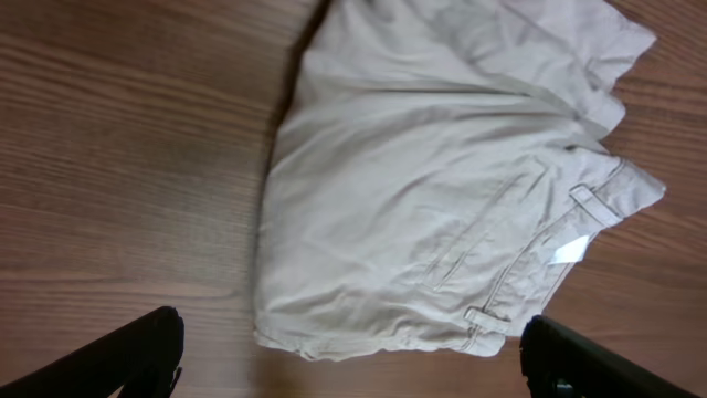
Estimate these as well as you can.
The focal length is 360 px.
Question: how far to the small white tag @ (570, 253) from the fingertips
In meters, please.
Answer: About 0.330 m.

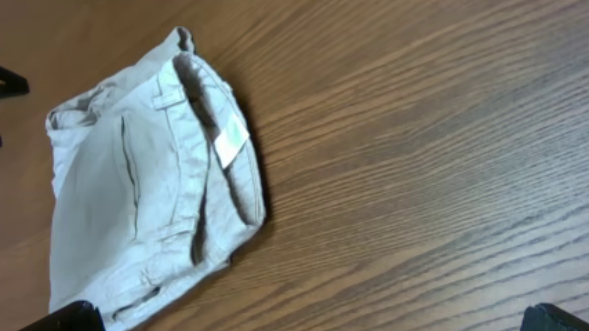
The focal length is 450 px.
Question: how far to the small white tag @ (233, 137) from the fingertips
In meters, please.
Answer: About 0.364 m.

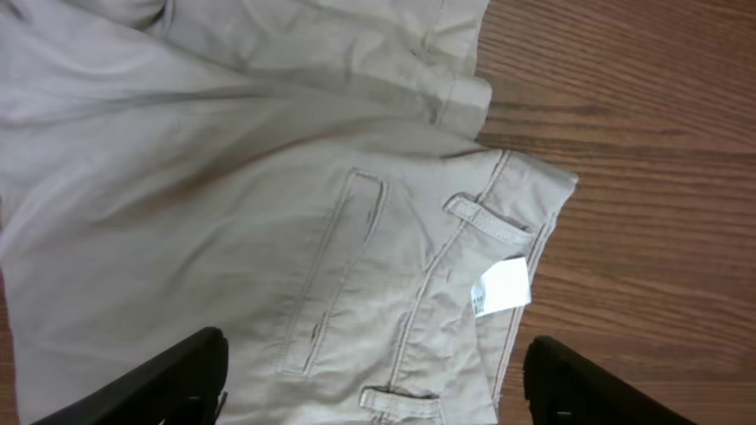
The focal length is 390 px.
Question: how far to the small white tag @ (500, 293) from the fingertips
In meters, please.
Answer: About 0.193 m.

